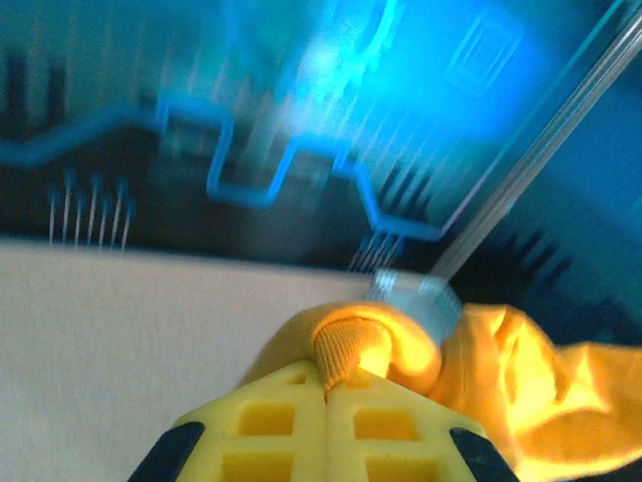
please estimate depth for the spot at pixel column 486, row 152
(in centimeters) 84.9 centimeters
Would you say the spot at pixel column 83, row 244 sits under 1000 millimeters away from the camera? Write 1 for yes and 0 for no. 1
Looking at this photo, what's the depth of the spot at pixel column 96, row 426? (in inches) 18.3 inches
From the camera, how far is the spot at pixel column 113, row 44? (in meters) 0.504 meters
